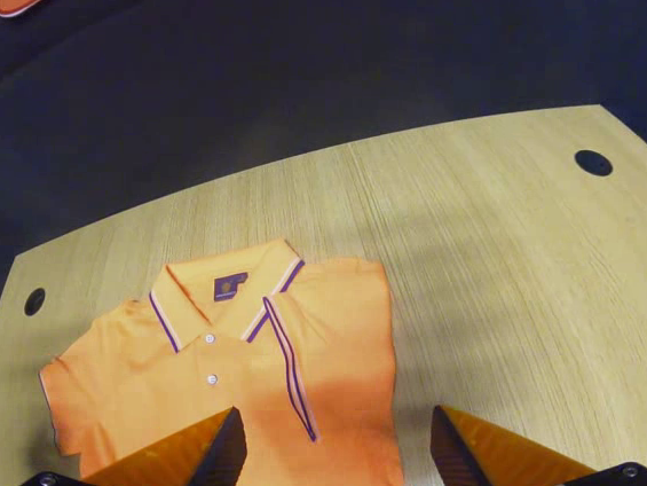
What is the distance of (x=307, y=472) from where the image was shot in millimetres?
228

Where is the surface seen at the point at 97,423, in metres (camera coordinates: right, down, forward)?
(-0.238, 0.208, 0.285)

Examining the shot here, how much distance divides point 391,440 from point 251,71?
1.362ft

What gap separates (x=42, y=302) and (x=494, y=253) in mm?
605

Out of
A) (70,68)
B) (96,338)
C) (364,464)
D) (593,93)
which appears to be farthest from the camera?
(593,93)

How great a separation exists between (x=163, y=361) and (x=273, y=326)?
4.95 inches

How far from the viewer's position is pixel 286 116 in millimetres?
422

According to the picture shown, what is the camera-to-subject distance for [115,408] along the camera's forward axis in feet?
0.967

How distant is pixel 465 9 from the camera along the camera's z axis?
293mm

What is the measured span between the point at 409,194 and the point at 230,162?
0.245 meters

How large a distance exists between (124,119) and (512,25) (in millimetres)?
468

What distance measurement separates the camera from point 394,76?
385 millimetres

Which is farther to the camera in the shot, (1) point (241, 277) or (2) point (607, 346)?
(1) point (241, 277)

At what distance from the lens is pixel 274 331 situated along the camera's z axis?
0.317 meters

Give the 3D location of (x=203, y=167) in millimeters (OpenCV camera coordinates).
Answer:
(-165, -119, 478)

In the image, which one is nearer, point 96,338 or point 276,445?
point 276,445

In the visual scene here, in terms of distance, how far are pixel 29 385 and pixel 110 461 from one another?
194 mm

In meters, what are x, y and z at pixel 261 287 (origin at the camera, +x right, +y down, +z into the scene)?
(-0.060, 0.048, 0.350)

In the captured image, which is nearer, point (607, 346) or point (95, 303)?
point (607, 346)

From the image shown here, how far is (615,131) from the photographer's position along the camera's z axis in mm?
393

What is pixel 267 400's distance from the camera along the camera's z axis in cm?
27.8

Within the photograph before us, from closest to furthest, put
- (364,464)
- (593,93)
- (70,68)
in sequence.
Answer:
(364,464), (70,68), (593,93)

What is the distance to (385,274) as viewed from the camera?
1.108 feet
